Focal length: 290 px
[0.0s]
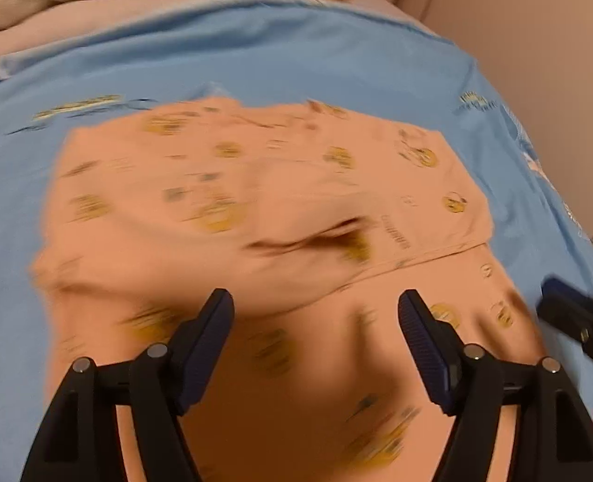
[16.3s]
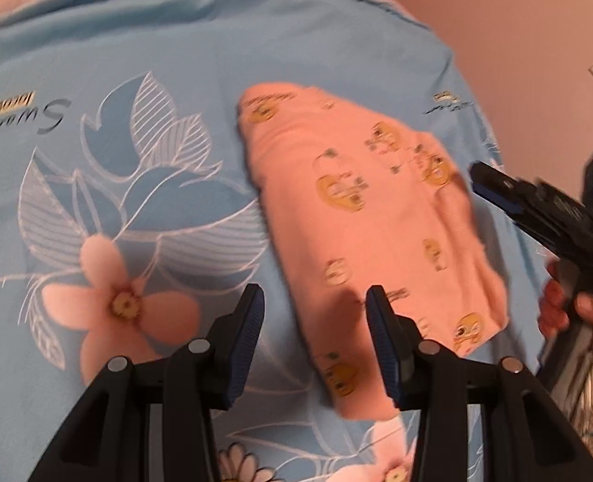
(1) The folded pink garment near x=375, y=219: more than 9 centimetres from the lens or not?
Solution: yes
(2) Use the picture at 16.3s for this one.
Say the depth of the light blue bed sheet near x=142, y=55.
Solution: 17.8 centimetres
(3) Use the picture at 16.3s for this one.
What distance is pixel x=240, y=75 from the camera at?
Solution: 21.6 centimetres
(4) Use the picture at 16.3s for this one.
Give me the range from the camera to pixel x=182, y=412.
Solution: 5.7 centimetres
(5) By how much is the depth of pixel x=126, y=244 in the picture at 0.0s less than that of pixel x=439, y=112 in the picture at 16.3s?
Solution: 19.0 centimetres
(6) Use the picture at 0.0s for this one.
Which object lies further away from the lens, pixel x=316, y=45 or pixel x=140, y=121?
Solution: pixel x=316, y=45
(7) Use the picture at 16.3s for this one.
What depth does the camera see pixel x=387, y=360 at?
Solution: 8.5 centimetres
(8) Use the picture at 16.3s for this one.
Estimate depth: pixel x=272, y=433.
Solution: 12.4 centimetres
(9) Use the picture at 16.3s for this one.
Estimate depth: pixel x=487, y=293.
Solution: 19.2 centimetres
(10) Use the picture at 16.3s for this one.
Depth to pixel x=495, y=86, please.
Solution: 66.6 centimetres
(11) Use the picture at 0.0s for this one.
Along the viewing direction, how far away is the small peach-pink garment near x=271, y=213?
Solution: 18.7 centimetres
